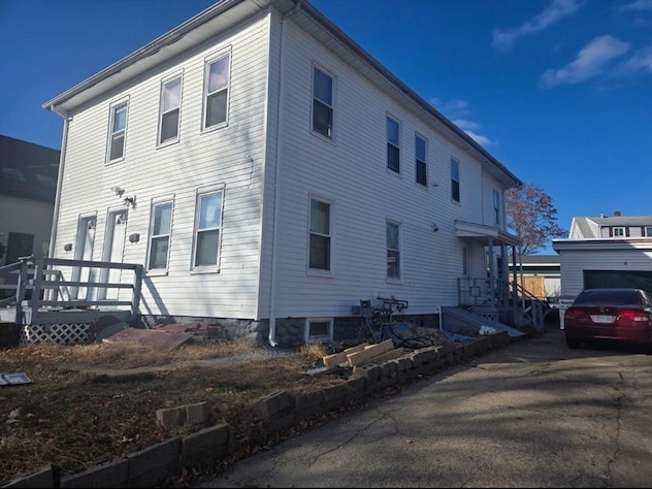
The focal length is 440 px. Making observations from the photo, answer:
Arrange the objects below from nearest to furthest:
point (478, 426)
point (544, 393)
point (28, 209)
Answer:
point (478, 426), point (544, 393), point (28, 209)

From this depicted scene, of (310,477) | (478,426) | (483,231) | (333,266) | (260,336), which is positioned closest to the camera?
(310,477)

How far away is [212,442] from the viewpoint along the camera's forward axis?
3381 millimetres

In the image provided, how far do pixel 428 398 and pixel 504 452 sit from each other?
1845mm

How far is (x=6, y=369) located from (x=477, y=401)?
6.20 m

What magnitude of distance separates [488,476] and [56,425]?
3.44 m

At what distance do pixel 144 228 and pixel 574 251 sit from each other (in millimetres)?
18402

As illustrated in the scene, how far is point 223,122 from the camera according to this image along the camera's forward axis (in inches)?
378

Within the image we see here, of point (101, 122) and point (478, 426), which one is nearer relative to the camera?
point (478, 426)

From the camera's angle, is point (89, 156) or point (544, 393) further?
point (89, 156)

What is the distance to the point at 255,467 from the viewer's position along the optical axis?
11.0 feet

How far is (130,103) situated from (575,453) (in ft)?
41.4

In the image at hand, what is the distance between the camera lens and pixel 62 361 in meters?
6.78

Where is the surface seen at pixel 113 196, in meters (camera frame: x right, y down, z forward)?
(-5.74, -1.30, 11.84)

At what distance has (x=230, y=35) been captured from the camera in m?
9.72

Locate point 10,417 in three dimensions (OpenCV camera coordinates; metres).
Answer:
(-2.78, 1.53, 3.86)

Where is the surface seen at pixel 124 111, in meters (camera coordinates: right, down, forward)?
(-5.73, -3.76, 12.42)

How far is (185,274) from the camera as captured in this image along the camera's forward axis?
949 centimetres

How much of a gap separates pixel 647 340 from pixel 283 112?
29.2ft

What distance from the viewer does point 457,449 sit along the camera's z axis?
365 cm

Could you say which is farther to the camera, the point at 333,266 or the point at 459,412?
the point at 333,266

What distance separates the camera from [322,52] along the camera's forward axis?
33.1 feet

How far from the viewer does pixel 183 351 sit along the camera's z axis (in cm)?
739
